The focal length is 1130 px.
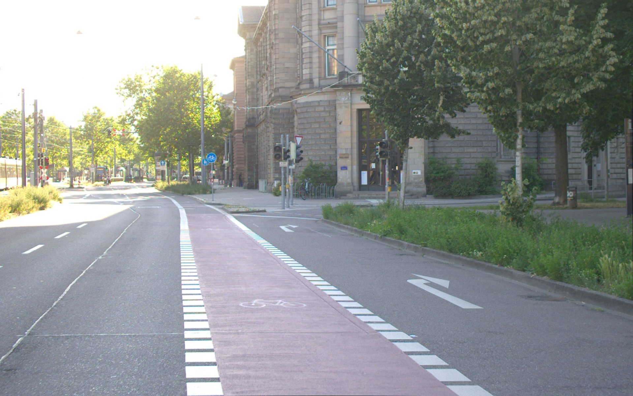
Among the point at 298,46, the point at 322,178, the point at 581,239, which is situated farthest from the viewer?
the point at 298,46

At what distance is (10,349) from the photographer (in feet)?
31.9

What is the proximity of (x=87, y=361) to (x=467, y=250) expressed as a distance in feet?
43.5

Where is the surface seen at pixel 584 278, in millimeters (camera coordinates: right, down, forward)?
(3674, 1145, 15362)

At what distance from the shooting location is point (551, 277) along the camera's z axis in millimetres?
16438

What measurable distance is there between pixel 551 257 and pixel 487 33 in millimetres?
7882

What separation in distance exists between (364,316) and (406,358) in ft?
9.66

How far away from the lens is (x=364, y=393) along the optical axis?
7.98 metres

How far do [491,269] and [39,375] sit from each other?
465 inches

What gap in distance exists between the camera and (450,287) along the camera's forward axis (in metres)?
16.0

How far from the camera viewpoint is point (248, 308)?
13007 mm

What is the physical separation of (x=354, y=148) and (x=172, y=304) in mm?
56526

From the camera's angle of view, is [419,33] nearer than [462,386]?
No

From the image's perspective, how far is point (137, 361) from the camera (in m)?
9.16

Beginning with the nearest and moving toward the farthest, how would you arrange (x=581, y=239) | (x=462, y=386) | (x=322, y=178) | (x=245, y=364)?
(x=462, y=386) < (x=245, y=364) < (x=581, y=239) < (x=322, y=178)

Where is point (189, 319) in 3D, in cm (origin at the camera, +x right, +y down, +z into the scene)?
(-131, 131, 1180)

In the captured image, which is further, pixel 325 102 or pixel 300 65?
pixel 300 65

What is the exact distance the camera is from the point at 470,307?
44.5 feet

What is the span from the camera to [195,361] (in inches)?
361

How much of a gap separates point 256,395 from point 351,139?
6192 centimetres

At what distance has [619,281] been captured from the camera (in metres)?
14.8

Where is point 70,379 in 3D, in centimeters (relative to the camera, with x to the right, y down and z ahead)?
(-181, 137, 839)

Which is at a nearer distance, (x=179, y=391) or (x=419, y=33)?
(x=179, y=391)
